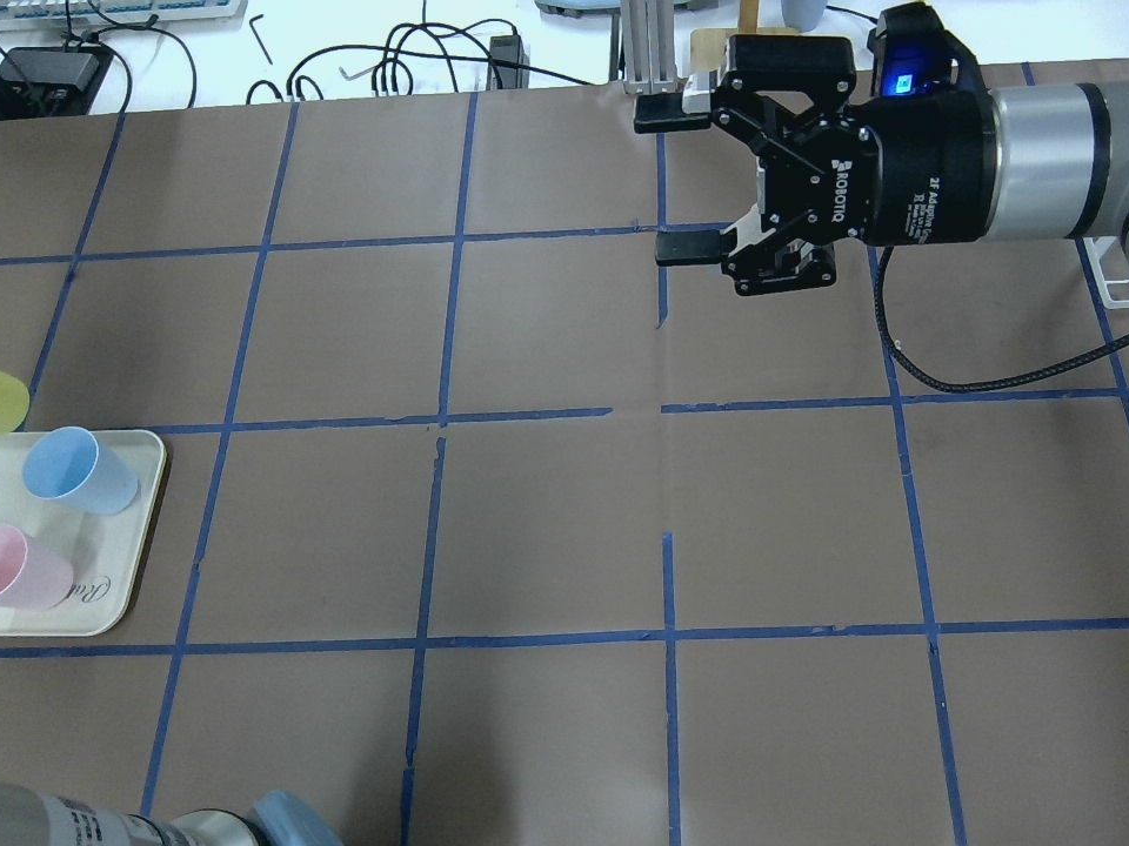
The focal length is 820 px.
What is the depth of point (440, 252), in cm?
98.6
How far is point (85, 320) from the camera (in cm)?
97.8
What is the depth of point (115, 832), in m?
0.423
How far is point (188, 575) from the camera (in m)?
0.838
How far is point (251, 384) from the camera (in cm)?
92.4
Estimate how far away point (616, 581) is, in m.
0.808
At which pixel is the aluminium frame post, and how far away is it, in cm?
(648, 26), 97.3 cm
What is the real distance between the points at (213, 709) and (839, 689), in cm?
58.9
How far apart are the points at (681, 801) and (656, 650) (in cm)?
13.2
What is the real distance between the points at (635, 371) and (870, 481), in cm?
27.5
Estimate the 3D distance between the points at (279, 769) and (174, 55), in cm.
110.0
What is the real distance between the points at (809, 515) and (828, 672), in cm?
15.3
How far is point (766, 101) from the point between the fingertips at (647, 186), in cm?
7.6
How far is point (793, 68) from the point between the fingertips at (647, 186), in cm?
10.4
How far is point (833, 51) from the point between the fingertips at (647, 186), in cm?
11.5
